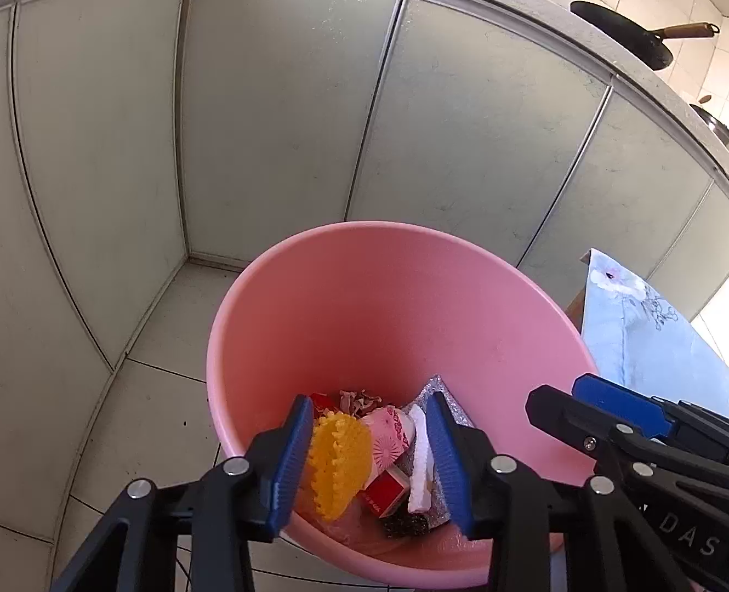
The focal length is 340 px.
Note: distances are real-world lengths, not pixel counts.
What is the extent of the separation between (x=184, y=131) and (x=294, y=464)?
2.292 ft

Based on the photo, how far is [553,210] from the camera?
0.605 metres

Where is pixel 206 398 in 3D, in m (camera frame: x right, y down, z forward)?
(-0.307, 0.194, 0.581)

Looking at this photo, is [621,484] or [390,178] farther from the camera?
[390,178]

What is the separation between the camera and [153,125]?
468mm

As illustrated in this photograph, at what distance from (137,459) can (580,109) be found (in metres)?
1.020

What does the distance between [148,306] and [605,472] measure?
78.3cm

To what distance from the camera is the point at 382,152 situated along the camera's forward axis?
1.891 ft

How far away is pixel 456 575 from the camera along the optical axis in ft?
0.278

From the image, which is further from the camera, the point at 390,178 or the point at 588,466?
the point at 390,178

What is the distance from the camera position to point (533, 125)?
49.7cm

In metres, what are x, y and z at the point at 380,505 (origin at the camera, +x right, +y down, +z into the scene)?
(0.012, 0.175, 0.244)

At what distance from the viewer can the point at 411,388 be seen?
0.329m

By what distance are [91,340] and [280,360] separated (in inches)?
18.55

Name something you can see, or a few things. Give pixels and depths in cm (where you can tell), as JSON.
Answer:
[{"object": "yellow foam net", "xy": [339, 461]}, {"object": "white foam strip", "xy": [420, 461], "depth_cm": 24.1}, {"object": "pink printed wrapper", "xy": [388, 434], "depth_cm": 26.4}, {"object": "small red box", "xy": [387, 489], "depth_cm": 24.5}, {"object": "tiled floor", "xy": [155, 401], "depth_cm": 54.3}]

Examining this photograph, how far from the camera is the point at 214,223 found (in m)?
0.711

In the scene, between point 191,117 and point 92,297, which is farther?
point 191,117

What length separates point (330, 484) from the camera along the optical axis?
158 mm
